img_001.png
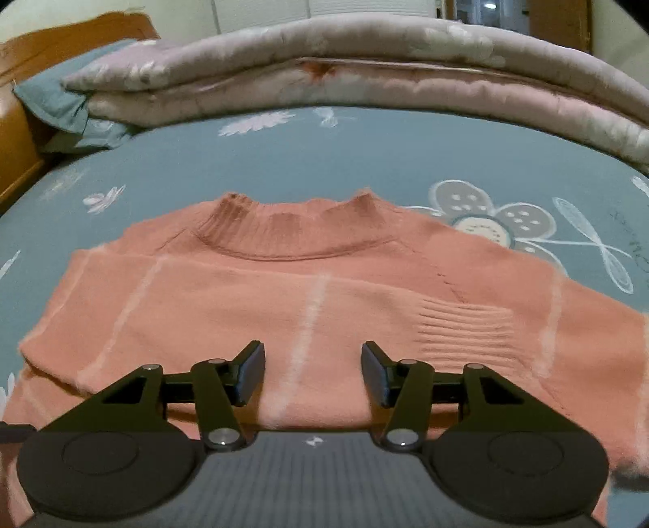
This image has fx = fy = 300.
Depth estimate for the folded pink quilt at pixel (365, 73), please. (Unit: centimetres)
45 centimeters.
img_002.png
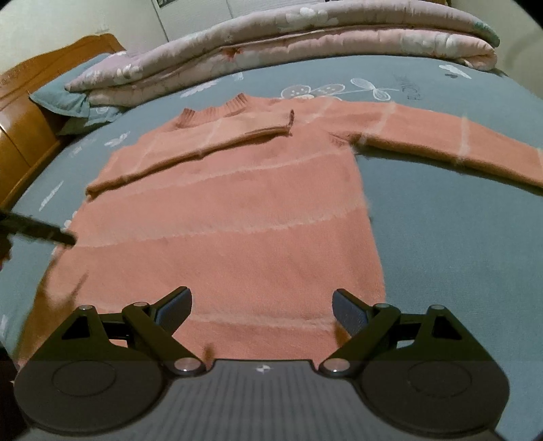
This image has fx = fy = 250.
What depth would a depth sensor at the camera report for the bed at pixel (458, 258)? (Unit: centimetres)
15 centimeters.
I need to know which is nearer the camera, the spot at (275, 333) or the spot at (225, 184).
The spot at (275, 333).
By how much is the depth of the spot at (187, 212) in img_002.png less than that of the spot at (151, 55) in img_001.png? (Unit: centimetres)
32 centimeters.
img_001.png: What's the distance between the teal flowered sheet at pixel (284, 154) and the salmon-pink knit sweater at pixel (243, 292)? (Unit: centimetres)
25 centimeters.
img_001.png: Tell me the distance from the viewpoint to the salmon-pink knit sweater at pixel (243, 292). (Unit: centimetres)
19 centimeters.
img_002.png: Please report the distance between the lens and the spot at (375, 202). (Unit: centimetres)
21 centimeters.
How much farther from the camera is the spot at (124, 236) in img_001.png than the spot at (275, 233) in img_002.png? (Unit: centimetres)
6 centimeters.
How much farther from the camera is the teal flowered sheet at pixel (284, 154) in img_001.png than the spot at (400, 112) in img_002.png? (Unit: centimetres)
9 centimeters.
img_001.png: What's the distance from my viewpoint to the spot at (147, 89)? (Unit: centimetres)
59 centimeters.
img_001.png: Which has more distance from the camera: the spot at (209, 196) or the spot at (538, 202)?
The spot at (209, 196).
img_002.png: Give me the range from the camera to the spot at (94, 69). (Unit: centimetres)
78 centimeters.
